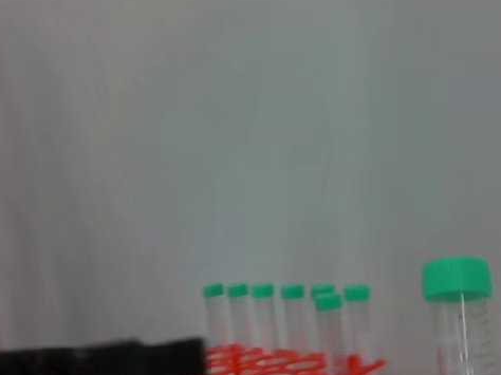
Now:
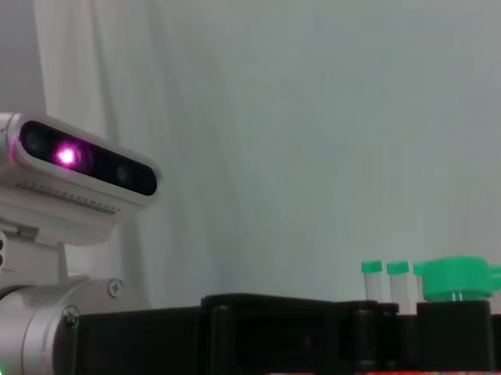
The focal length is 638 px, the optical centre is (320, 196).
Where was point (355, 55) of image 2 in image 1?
[197, 74]
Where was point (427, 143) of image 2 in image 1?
[270, 163]
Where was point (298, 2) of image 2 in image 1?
[138, 19]
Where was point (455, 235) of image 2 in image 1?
[298, 253]
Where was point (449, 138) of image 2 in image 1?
[290, 159]
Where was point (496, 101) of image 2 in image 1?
[330, 123]
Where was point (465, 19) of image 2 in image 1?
[299, 43]
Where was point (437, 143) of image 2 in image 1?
[278, 163]
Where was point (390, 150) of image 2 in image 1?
[235, 170]
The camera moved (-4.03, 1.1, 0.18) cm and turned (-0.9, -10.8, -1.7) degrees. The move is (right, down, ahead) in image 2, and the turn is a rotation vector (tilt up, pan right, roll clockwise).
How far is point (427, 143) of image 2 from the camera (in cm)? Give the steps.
Match in image 1: (270, 163)
Lens distortion: small
Without the rotation = (270, 163) rotated by (0.9, 10.8, 1.7) degrees = (392, 153)
Disparity in x = 392 - 427 = -35 px
Pixels from centre = 392 - 320 = 72 px
Depth = (focal length · move right - pixels from centre · move ahead) / disparity = (638 · (-4.03) - 72 · 0.18) / (-35) = (-2571.14 - 12.96) / (-35) = -2584.1 / (-35) = 73.8 cm
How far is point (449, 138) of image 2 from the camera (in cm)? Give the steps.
Match in image 1: (290, 159)
Lens distortion: small
Without the rotation = (290, 159) rotated by (0.9, 10.8, 1.7) degrees = (412, 149)
Disparity in x = 412 - 449 = -37 px
Pixels from centre = 412 - 320 = 92 px
Depth = (focal length · move right - pixels from centre · move ahead) / disparity = (638 · (-4.03) - 92 · 0.18) / (-37) = (-2571.14 - 16.56) / (-37) = -2587.7 / (-37) = 69.9 cm
